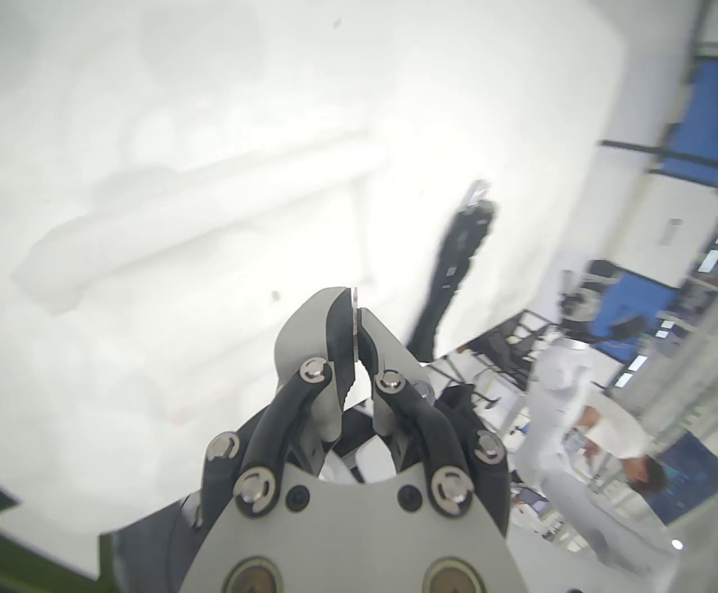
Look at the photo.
Input: Along the optical axis, what's the offset from the key at column 356, row 337 to pixel column 101, row 468, in centimetres?
Output: That's about 12.1 cm.
Input: Along the optical axis, what's the offset from pixel column 279, row 403 to pixel column 277, row 308, in centimetres?
Output: That's about 17.7 cm.
Input: Along the optical axis, what's the offset from pixel column 340, row 128 to pixel column 524, row 182, in centimetres?
Output: That's about 20.6 cm.
Input: Along the optical axis, what's the offset from pixel column 378, row 491 to pixel column 327, row 91, in centimetres?
Output: That's about 14.3 cm.
Input: Pixel column 340, row 128 is how far from the key at column 356, row 337, in centimetres?
Output: Roughly 19.2 cm in a straight line.
Input: I'm wondering how far pixel column 277, row 308 is from pixel column 101, row 468. I need it in centimetres.
Output: Roughly 24.1 cm in a straight line.
Input: Pixel column 378, row 491 from pixel column 327, row 91, distance, in centimetres?
Output: Straight line: 25.5 cm.
